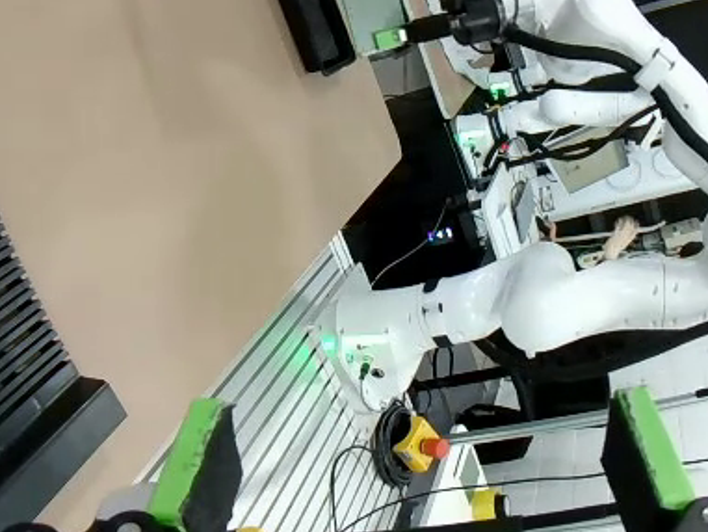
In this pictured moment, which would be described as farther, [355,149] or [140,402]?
[355,149]

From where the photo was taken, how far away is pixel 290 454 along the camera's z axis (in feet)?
3.070

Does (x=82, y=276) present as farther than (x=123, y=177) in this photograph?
No

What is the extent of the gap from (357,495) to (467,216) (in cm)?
179.0

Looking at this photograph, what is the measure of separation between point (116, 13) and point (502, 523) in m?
0.701

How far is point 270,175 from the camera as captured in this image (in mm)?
774

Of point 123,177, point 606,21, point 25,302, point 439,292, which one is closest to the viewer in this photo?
point 25,302

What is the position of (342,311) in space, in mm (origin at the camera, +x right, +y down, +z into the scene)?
(-19, 75, 1100)

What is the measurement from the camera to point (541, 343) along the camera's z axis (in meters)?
0.961

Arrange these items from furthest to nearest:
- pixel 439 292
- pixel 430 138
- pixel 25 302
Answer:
pixel 430 138
pixel 439 292
pixel 25 302

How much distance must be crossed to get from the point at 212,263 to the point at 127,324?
0.140 meters

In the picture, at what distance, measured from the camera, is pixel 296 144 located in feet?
2.783

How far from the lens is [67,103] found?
0.507 m

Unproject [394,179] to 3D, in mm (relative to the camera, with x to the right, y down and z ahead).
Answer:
(133, -283, 2199)

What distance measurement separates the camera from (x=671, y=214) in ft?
15.794

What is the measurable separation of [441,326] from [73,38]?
2.412ft

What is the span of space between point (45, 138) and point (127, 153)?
0.310 feet

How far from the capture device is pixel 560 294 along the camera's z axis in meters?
0.940

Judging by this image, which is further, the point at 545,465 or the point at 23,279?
the point at 545,465

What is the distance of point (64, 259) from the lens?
1.575 feet

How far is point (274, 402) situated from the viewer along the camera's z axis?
3.043ft

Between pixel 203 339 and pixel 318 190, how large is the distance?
32.6 cm

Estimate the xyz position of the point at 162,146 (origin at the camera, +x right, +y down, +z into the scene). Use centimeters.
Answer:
(-18.1, -10.9, 60.8)
